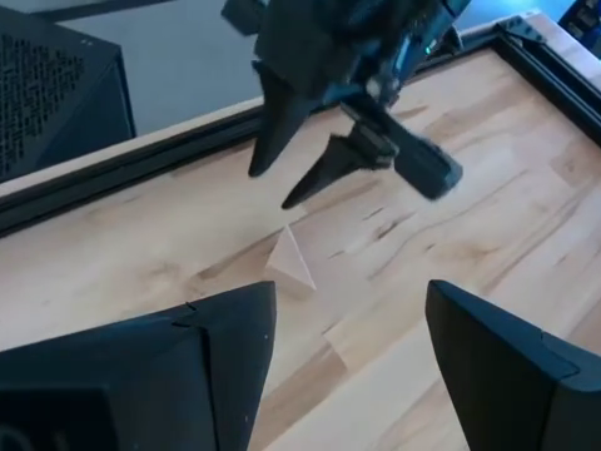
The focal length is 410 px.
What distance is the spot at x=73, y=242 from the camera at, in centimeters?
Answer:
31.1
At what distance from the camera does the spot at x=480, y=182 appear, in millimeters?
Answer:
442
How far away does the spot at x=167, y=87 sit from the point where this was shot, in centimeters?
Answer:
158.0
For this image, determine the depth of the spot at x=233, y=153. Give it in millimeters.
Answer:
386
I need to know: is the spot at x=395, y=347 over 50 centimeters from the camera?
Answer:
No.
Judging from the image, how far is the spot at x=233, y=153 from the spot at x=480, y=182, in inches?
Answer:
10.6
